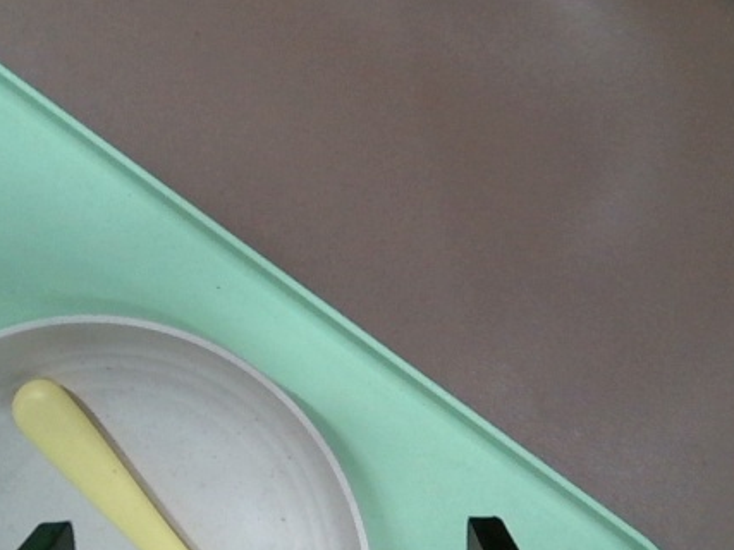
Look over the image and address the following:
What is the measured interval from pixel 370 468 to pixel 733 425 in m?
0.147

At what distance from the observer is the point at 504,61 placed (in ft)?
0.940

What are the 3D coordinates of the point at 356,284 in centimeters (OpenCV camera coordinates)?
(-0.5, 0.4, 26.8)

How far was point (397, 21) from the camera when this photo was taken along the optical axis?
0.284m

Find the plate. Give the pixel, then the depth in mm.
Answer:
(246, 444), 251 mm

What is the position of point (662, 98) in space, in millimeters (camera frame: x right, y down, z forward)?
(124, -74, 291)

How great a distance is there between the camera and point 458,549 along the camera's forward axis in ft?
0.839

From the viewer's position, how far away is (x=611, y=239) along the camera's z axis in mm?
281

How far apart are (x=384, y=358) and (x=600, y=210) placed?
110mm

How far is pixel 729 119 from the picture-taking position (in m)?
0.293

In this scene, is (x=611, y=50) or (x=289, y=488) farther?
(x=611, y=50)

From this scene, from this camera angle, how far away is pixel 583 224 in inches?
11.04

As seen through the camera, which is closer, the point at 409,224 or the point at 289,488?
the point at 289,488

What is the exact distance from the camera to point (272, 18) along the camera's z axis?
0.917 ft

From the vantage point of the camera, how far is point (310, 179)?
0.272 meters

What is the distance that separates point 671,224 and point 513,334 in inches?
3.20

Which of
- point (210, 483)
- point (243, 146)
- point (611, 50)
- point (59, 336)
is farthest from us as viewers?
point (611, 50)

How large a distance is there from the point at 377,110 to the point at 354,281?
7.2 cm
